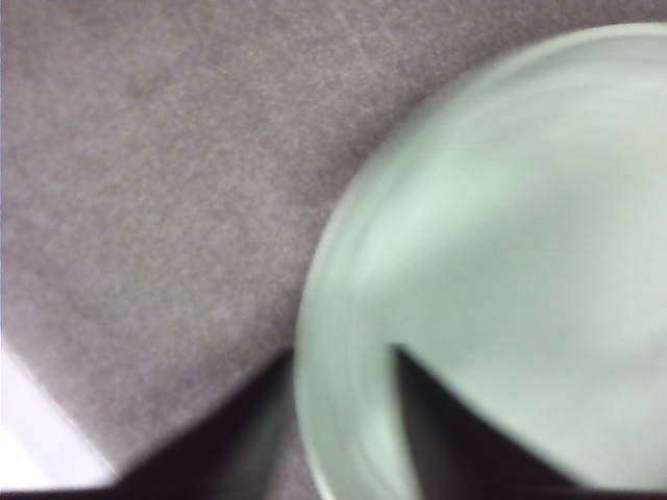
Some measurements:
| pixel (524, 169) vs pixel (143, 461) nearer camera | pixel (143, 461) |
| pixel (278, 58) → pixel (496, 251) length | 9 centimeters |
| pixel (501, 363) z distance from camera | 17 centimeters |
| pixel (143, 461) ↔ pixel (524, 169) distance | 14 centimeters |
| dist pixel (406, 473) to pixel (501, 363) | 5 centimeters |
